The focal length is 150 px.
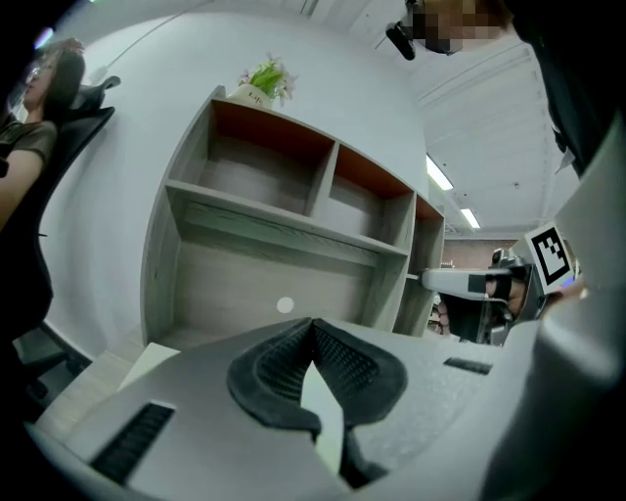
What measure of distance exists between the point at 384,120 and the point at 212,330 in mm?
1142

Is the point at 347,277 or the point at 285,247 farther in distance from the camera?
the point at 347,277

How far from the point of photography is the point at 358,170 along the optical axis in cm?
40.4

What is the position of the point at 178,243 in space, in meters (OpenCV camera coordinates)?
(-0.331, -0.015, 0.291)

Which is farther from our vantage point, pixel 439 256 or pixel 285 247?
pixel 439 256

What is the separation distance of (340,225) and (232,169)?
0.360 metres

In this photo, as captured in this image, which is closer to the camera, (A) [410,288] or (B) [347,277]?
(B) [347,277]

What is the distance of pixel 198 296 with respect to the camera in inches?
12.66

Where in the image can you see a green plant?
(267,76)

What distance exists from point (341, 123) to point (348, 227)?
1.409ft

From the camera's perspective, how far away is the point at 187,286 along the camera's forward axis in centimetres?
31.0

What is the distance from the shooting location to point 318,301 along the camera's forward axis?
447 millimetres

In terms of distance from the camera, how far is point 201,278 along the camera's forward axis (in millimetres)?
325

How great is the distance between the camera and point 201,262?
1.064 ft

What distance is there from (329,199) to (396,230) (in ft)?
0.840

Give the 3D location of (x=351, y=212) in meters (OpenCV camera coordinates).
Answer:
(0.132, -0.123, 0.483)

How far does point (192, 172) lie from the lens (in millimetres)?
264

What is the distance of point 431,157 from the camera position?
1.644 meters
